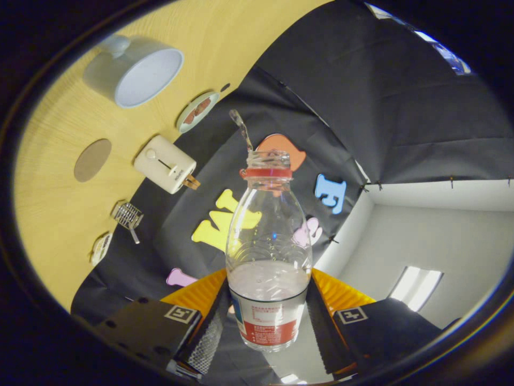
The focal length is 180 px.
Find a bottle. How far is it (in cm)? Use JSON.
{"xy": [267, 244], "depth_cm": 9.7}
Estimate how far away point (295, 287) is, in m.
0.096
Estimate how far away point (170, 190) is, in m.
0.432
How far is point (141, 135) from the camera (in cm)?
30.6
